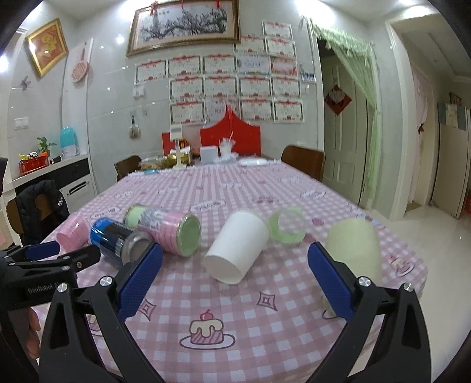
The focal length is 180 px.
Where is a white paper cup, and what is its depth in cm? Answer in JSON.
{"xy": [244, 236], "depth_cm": 22.0}
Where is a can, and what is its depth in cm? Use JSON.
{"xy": [121, 245], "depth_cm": 19.6}
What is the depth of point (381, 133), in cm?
148.2
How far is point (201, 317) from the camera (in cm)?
16.3
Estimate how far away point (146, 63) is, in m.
1.062
